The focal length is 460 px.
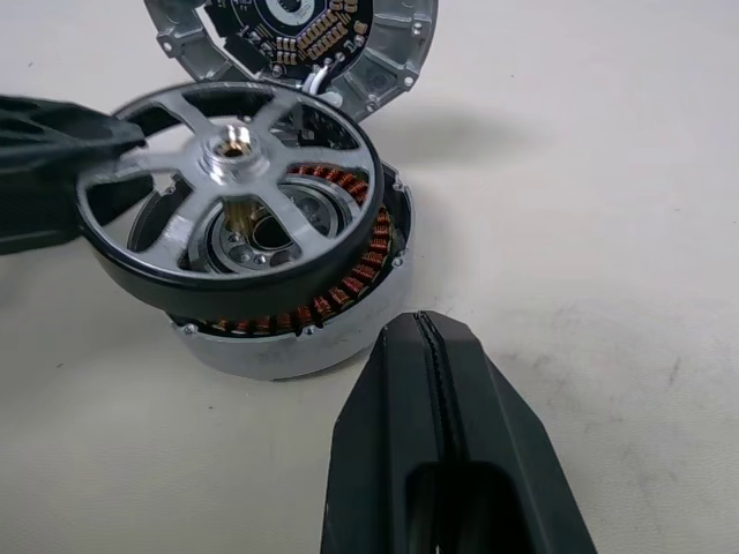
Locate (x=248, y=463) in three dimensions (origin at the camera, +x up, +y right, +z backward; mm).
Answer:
(-53, -33, -131)

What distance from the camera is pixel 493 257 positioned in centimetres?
16.7

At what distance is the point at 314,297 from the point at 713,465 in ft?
0.387

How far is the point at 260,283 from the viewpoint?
102 millimetres

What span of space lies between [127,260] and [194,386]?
0.194ft

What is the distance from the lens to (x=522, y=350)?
0.147 m

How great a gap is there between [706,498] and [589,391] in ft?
0.121

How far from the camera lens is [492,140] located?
20.5 centimetres

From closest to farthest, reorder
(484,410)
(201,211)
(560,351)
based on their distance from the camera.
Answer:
(484,410) → (201,211) → (560,351)

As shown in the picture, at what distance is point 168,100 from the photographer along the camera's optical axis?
0.121 m

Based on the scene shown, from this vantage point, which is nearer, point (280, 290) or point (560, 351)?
point (280, 290)

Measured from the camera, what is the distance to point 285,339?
123 mm

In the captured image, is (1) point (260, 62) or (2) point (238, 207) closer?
(2) point (238, 207)

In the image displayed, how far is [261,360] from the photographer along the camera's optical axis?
13.0cm

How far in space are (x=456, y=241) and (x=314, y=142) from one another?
66 mm

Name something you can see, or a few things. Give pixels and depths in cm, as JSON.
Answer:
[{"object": "grey ribbed lid", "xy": [387, 59], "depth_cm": 15.3}, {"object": "shiny spoked rotor", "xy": [233, 143], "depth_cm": 11.1}, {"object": "motor housing", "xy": [290, 339], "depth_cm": 12.3}]

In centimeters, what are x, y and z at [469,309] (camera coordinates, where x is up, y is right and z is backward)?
(-1.1, 3.6, -15.6)

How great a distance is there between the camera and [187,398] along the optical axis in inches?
5.64
